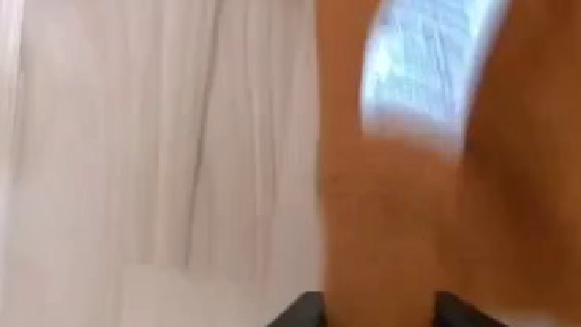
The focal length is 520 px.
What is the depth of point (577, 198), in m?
0.12
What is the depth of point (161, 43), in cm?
15.0
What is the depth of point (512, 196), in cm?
12.4
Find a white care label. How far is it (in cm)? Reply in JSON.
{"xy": [439, 21], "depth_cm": 11.9}
